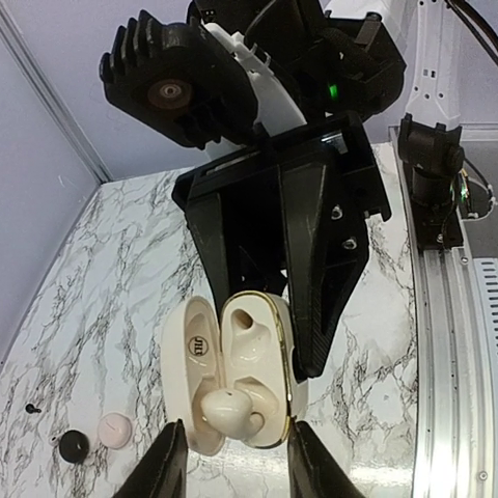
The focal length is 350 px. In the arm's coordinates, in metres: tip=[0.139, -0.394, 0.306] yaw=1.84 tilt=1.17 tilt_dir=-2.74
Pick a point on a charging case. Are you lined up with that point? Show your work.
Charging case: at (244, 355)
Spot straight below the gripper: (242, 441)
Offset right in the image ≈ 0.002 m
Offset up in the image ≈ 0.029 m
Image right, in the arm's axes = (cos(yaw), sin(yaw)) = (cos(1.84), sin(1.84)) = (-0.266, 0.964)
Image up, in the arm's axes = (-sin(yaw), cos(yaw)) = (-0.964, -0.266)
Move = offset right × image right + offset up × image up = 0.002 × (-0.266, 0.964) + 0.029 × (-0.964, -0.266) = (-0.028, -0.006) m
Goal = tip + move = (0.139, -0.394) + (-0.028, -0.006) = (0.111, -0.400) m
Distance to move = √((-0.028)² + (-0.006)²) = 0.029 m
Lined up (within 0.02 m)? 0.029 ≥ 0.02, so no
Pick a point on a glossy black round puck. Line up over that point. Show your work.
Glossy black round puck: at (74, 443)
Spot straight below the gripper: (242, 441)
Offset right in the image ≈ -0.329 m
Offset up in the image ≈ 0.053 m
Image right, in the arm's axes = (cos(yaw), sin(yaw)) = (cos(1.84), sin(1.84)) = (-0.266, 0.964)
Image up, in the arm's axes = (-sin(yaw), cos(yaw)) = (-0.964, -0.266)
Move = offset right × image right + offset up × image up = -0.329 × (-0.266, 0.964) + 0.053 × (-0.964, -0.266) = (0.036, -0.331) m
Goal = tip + move = (0.139, -0.394) + (0.036, -0.331) = (0.175, -0.725) m
Distance to move = √(0.036² + (-0.331)²) = 0.333 m
Lined up before moving (within 0.02 m)? 0.333 ≥ 0.02, so no
